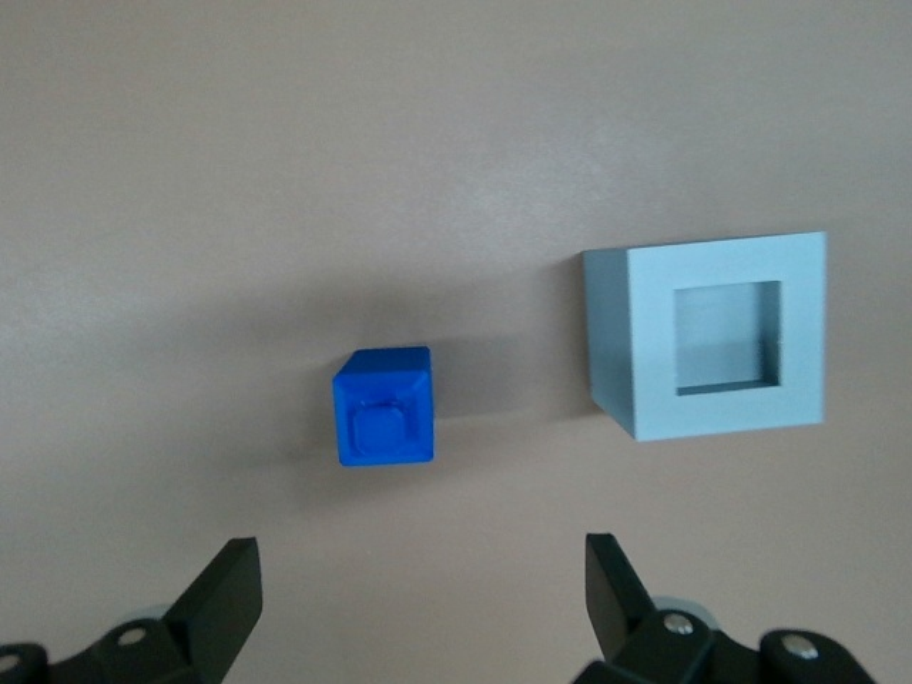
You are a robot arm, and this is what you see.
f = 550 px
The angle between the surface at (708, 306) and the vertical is 87 degrees.
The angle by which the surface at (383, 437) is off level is 10 degrees.
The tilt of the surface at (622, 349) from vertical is 2 degrees.
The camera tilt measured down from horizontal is 81 degrees.
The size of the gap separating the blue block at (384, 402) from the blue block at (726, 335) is 9 centimeters.
